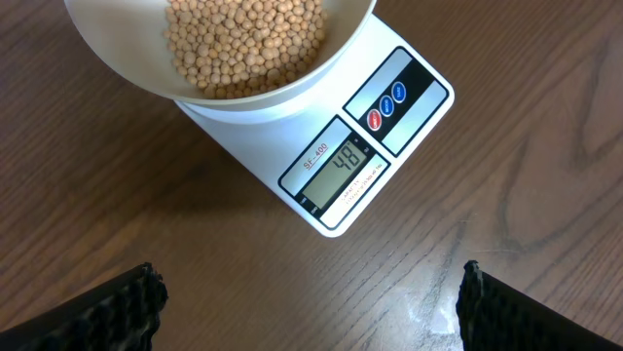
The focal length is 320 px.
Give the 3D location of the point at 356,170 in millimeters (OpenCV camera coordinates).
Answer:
(31, -4, 239)

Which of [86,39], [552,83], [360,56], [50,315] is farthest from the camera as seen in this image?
[552,83]

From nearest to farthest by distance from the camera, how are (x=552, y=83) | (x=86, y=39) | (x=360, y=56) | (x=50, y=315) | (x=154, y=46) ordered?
1. (x=50, y=315)
2. (x=86, y=39)
3. (x=154, y=46)
4. (x=360, y=56)
5. (x=552, y=83)

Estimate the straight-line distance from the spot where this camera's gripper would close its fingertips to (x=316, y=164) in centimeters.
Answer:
14.7

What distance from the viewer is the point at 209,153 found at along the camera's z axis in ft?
0.835

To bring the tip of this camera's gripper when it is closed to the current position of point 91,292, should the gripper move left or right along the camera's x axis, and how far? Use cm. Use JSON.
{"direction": "left", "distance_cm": 5.2}

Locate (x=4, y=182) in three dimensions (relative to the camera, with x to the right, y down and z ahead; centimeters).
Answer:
(-24.9, 0.6, 25.0)

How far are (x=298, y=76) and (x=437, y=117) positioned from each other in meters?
0.114

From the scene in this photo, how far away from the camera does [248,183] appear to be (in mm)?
252

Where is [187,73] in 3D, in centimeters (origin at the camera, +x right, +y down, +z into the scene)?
(-8.6, -6.9, 21.1)

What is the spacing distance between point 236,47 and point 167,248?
0.160 meters

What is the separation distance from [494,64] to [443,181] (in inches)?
4.33

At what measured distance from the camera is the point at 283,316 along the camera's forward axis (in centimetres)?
24.2

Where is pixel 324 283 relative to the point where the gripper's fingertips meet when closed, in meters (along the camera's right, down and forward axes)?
(0.008, 0.049, 0.150)

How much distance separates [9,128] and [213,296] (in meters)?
0.216

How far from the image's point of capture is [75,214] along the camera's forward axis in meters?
0.249

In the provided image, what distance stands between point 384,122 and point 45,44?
0.289 meters

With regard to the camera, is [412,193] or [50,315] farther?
[412,193]

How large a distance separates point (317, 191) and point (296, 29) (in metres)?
0.115

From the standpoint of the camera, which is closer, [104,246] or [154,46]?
[154,46]

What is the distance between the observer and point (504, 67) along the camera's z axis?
264 mm

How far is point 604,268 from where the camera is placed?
0.814ft

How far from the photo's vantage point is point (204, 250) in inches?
9.72

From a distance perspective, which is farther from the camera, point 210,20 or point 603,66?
point 603,66

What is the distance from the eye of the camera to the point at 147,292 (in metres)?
0.092

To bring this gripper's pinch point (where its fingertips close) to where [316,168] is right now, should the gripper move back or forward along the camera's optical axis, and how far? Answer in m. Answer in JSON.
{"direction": "forward", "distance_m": 0.140}

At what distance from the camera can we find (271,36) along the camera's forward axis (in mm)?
217
